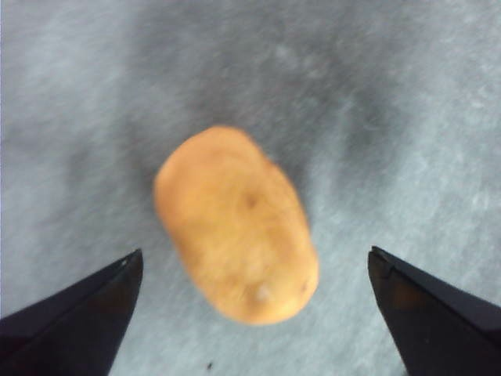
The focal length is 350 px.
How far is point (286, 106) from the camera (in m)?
0.20
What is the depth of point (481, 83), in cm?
24.8
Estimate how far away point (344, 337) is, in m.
0.22
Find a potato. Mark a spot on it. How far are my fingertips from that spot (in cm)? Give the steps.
Where the fingertips would meet: at (256, 260), depth ≈ 13.3 cm
Potato: at (228, 207), depth ≈ 13.6 cm
Forward = object depth - fingertip depth = 13.6 - 13.3 = 0.3 cm
Right of the fingertips ≈ -1.0 cm
Down from the fingertips ≈ -1.9 cm
Total distance = sqrt(forward^2 + right^2 + down^2) = sqrt(0.3^2 + (-1.0)^2 + (-1.9)^2) = 2.2 cm
